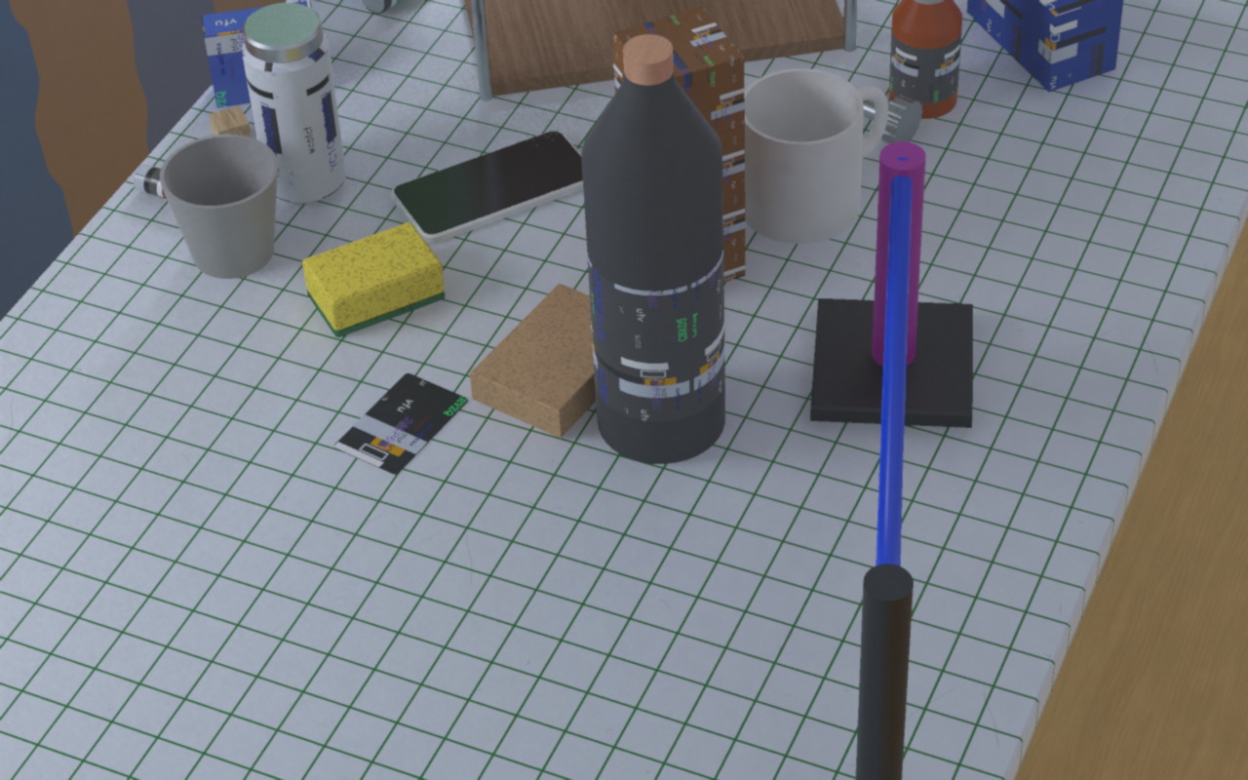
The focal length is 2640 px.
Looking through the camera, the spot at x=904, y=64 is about 2.01m away.
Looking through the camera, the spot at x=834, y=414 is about 1.79m away.
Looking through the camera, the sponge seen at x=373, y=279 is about 1.87m away.
